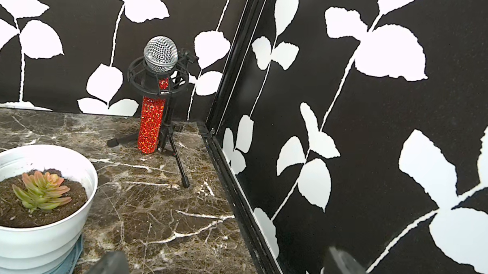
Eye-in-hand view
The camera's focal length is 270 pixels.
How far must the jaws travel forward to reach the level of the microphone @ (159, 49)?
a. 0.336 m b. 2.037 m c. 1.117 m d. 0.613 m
a

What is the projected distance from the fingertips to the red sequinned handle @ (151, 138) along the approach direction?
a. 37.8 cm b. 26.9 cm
a

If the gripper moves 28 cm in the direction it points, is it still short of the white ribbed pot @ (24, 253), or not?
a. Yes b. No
b

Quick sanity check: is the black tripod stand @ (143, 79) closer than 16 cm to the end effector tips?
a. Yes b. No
b

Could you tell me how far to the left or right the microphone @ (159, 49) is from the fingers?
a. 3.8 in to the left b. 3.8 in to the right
a

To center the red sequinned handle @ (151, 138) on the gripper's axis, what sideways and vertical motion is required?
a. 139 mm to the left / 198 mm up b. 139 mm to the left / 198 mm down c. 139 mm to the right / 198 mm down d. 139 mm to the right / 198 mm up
b

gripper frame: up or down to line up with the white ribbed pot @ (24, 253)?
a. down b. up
a

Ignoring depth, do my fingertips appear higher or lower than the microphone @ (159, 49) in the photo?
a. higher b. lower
b

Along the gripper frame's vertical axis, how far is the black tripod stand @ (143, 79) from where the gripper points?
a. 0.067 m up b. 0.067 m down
b

